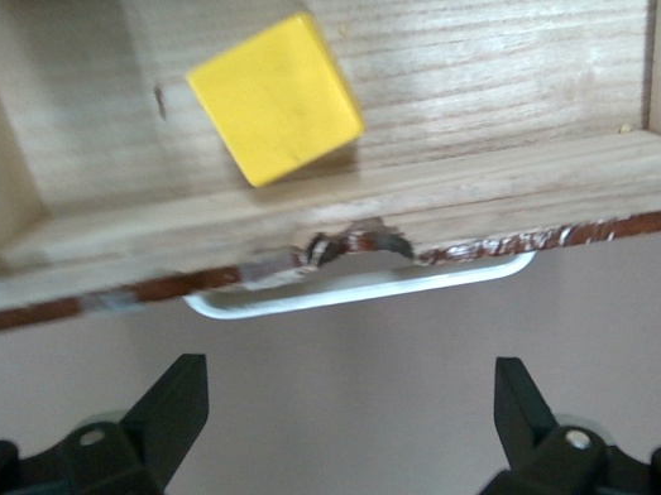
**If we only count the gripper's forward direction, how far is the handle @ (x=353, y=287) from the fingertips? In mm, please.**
Approx. 68 millimeters

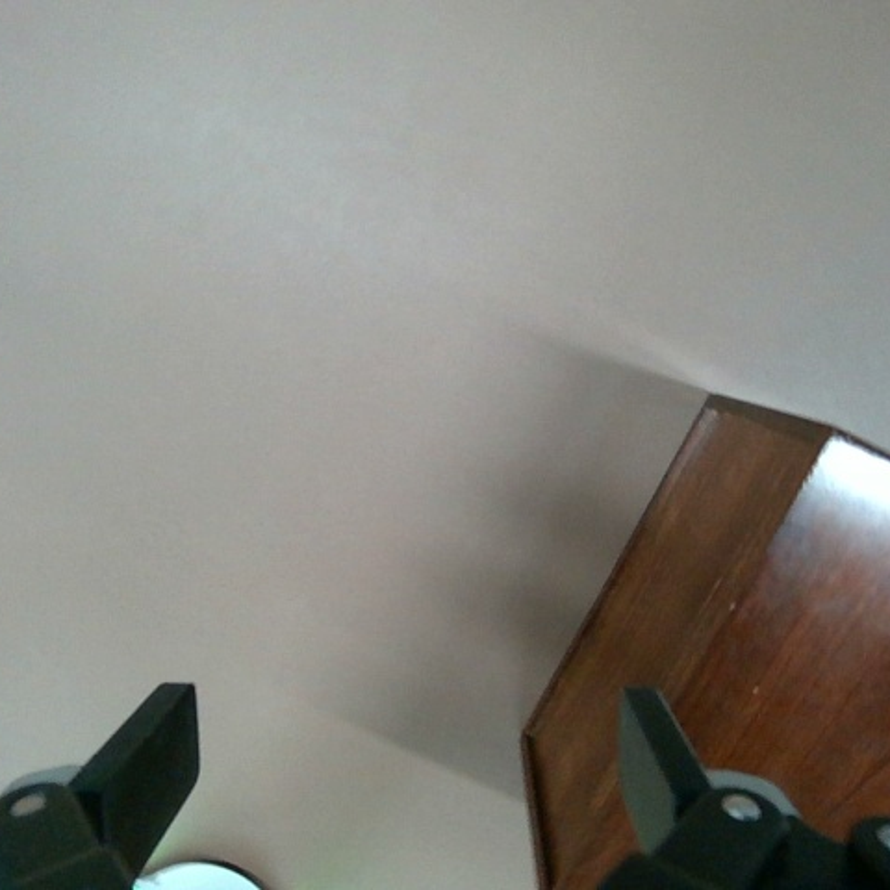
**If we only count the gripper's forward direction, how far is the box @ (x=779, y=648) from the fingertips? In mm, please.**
Approx. 238 millimeters

